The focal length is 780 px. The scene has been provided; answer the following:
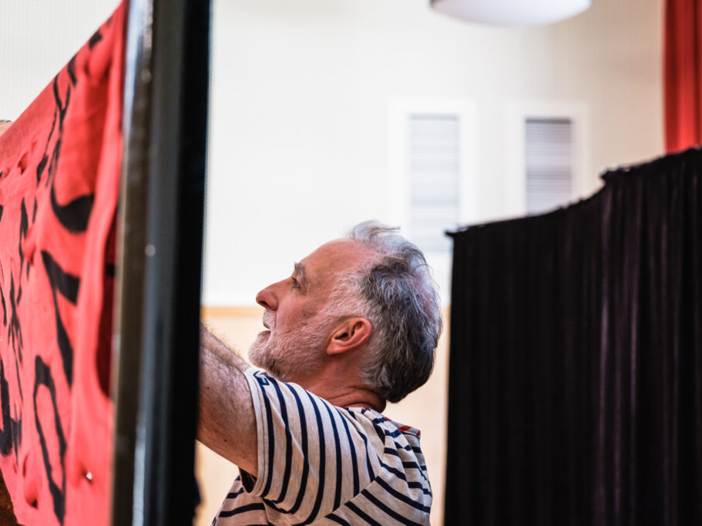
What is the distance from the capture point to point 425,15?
15.0ft

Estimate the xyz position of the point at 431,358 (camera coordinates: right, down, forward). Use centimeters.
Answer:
(16, 19, 155)

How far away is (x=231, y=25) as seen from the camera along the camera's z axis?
4442mm

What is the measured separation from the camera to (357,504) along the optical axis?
1.24 meters

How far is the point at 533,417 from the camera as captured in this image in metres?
3.10

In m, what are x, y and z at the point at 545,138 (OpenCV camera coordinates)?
(1.15, -0.74, 4.57)

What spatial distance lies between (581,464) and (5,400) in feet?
7.75

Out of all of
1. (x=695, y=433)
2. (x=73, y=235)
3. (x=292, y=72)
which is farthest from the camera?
(x=292, y=72)

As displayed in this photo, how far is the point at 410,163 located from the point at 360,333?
3159 mm

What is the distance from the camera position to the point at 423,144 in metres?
4.53

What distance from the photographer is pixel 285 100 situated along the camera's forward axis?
14.6 ft

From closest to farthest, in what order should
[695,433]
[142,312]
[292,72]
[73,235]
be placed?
1. [142,312]
2. [73,235]
3. [695,433]
4. [292,72]

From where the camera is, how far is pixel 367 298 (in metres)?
1.49

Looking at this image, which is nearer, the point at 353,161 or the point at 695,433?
the point at 695,433

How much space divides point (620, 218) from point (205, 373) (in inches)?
76.1

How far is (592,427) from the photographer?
8.92ft

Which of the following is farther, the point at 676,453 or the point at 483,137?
the point at 483,137

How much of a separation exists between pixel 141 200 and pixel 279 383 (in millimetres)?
668

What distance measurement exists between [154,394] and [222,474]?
389 cm

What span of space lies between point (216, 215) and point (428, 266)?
294cm

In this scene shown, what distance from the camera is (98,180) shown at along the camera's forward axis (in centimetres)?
52

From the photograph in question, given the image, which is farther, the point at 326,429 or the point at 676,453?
the point at 676,453

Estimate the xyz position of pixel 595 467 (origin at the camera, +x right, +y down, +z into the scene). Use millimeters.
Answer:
(825, 692, 2615)
